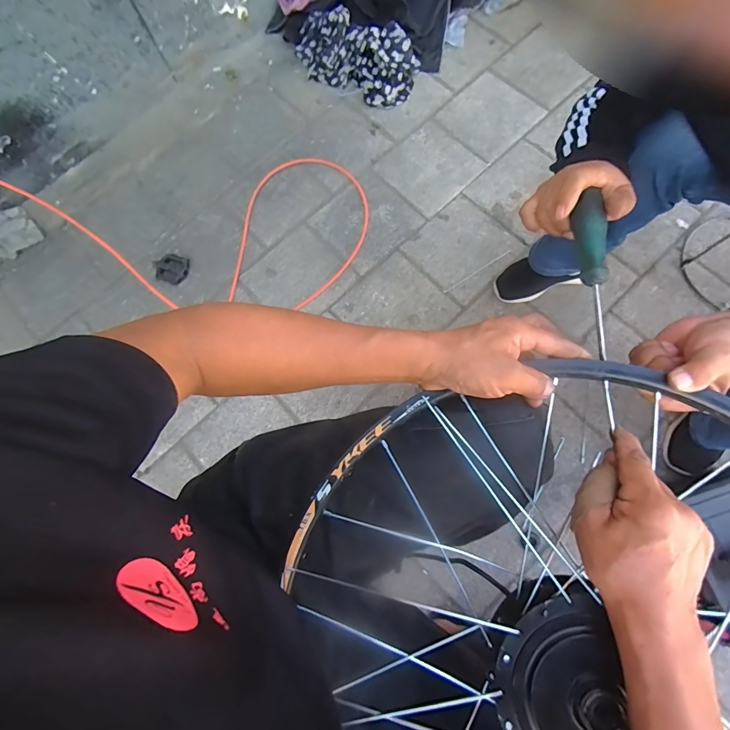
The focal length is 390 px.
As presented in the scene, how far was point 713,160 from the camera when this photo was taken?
51.4 cm

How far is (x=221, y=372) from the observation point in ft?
1.07

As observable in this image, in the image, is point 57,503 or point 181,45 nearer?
point 57,503

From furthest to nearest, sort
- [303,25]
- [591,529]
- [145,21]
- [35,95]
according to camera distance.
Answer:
[303,25] > [145,21] > [35,95] > [591,529]

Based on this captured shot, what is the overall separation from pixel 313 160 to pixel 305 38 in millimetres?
448

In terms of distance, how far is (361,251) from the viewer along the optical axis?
101.3 centimetres

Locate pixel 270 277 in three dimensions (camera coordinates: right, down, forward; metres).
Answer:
(-0.247, -0.228, 1.010)

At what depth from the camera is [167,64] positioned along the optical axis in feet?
3.76

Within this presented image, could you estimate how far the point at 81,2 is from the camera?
3.182 ft

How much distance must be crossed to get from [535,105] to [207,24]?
1014 millimetres

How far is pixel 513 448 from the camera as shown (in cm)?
37.3

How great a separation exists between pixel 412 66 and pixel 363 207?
0.50 m

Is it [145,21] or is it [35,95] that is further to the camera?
[145,21]

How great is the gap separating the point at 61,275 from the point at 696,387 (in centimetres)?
137.4

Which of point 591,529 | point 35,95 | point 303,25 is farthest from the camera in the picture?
point 303,25

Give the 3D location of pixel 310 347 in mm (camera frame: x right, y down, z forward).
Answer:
(-47, -15, 332)

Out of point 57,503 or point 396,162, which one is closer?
point 57,503

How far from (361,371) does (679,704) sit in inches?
12.36

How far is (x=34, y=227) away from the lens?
1118mm

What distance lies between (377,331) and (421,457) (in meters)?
0.14

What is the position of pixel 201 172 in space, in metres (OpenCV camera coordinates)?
(-0.479, -0.563, 1.127)

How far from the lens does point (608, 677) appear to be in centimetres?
31.0

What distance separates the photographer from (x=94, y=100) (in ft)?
3.43
